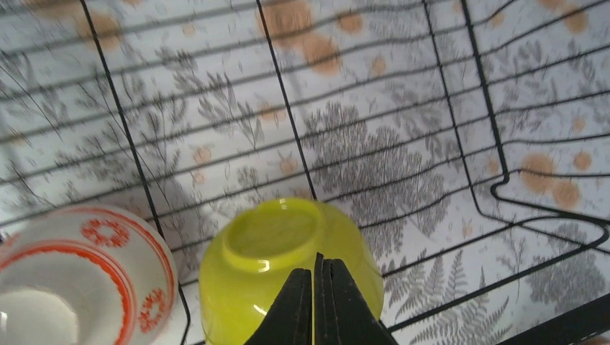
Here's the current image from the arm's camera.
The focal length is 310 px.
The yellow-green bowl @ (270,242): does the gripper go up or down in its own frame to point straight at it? The gripper should go down.
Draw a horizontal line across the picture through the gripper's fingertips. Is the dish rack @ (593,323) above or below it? In the picture, the dish rack @ (593,323) is below the gripper's fingertips.
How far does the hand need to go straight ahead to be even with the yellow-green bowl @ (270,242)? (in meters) Estimated 0.067 m.
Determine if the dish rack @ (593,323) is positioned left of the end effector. Nope
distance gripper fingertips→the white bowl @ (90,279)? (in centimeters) About 14.3 cm from the white bowl @ (90,279).
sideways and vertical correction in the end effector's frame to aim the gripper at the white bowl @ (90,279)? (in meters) The gripper should go 0.122 m to the left and 0.053 m down.
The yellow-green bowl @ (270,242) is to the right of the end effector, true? Nope
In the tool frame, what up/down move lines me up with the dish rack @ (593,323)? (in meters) The up/down offset of the dish rack @ (593,323) from the tool axis, in the end effector's frame, is 0.201 m down.
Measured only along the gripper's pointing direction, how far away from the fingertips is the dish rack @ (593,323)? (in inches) 6.1 in or so.
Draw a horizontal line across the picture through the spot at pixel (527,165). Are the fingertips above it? Nope.
